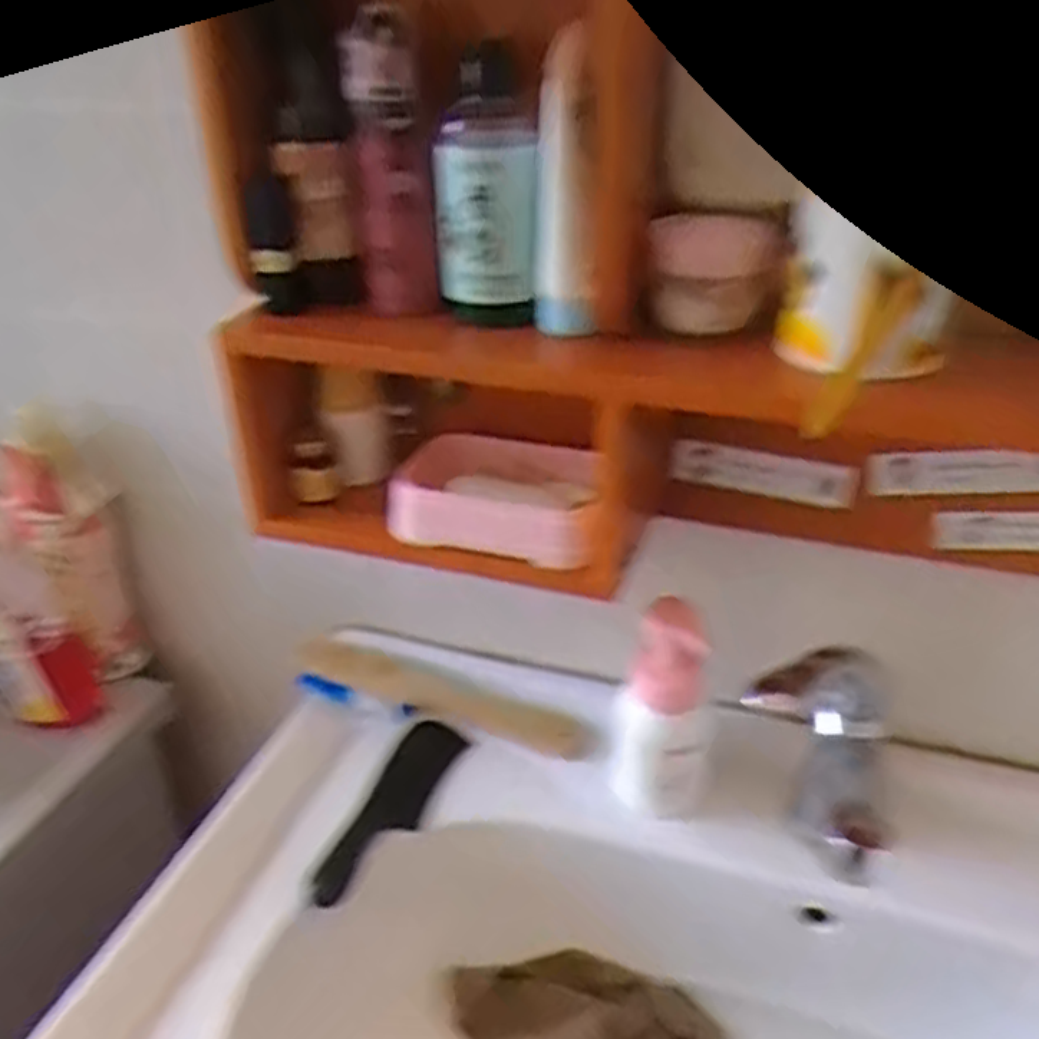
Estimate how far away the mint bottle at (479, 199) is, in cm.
53.0
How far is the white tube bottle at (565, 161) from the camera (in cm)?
49.9
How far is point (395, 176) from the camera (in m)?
0.534
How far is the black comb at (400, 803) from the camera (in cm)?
68.3
